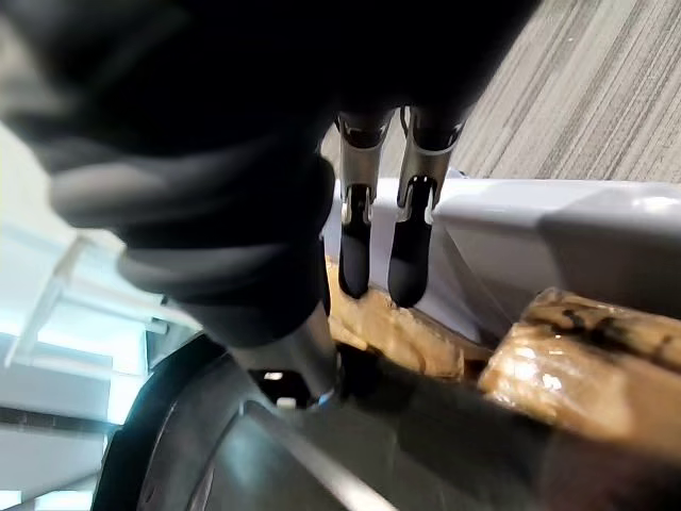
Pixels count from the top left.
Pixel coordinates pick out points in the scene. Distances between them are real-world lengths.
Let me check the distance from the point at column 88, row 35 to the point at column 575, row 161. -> 721 mm
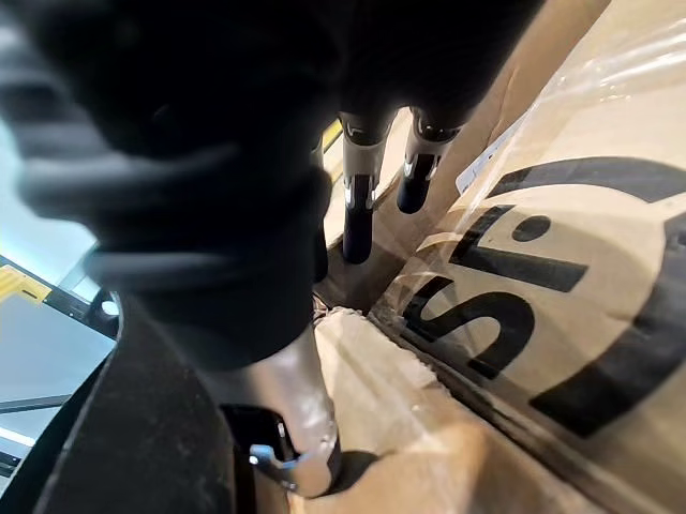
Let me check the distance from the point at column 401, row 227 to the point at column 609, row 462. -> 139 mm
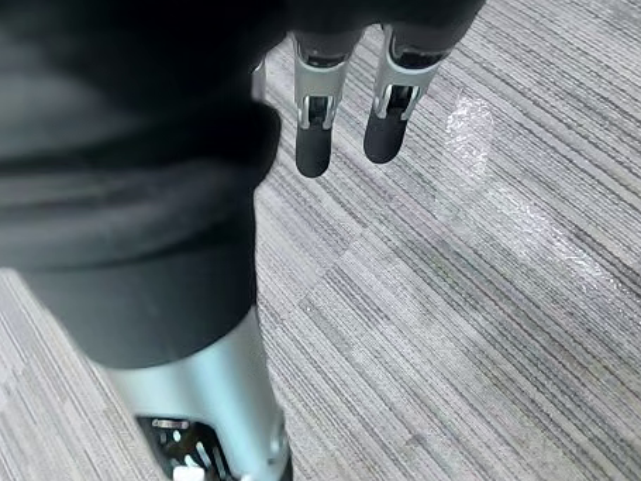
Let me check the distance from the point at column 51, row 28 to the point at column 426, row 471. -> 638 mm
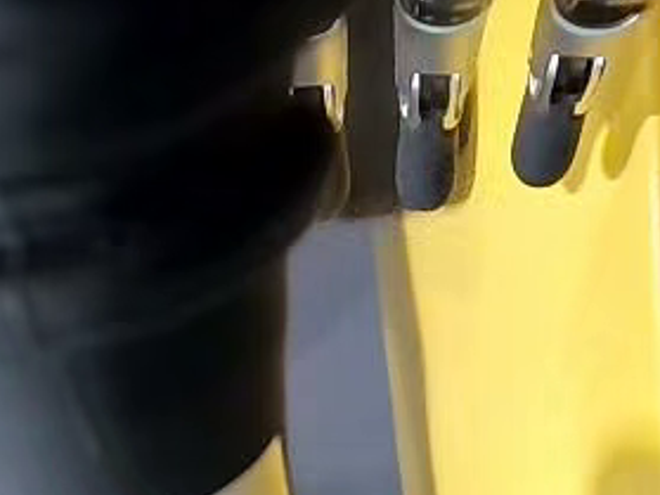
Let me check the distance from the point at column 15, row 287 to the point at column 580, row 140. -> 114 mm
